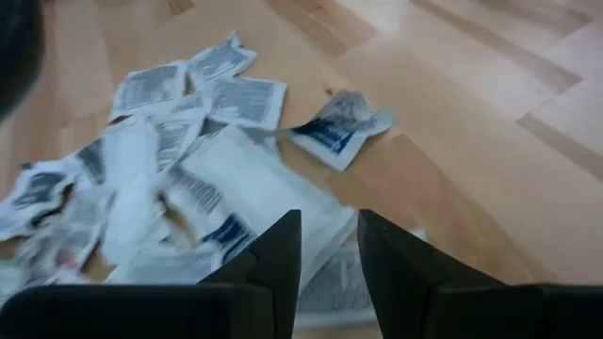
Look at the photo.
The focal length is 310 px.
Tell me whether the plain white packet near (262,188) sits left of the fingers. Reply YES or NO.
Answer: YES
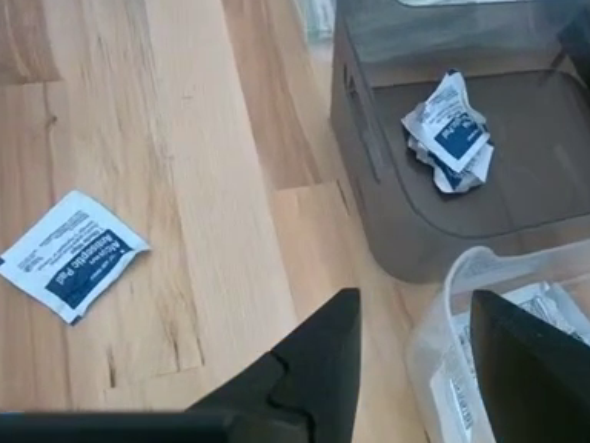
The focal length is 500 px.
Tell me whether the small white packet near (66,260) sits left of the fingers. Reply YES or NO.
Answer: YES
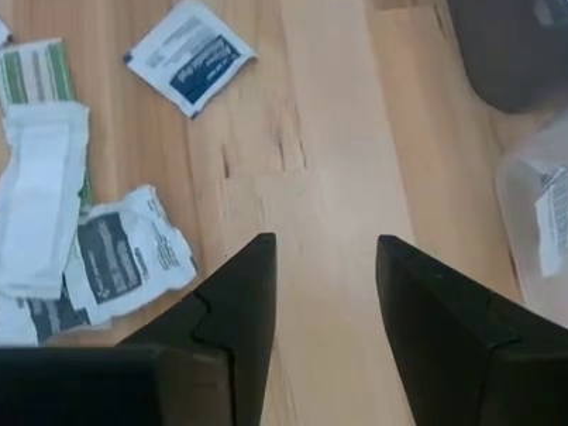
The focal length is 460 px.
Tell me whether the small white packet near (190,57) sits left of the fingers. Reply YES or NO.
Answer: YES
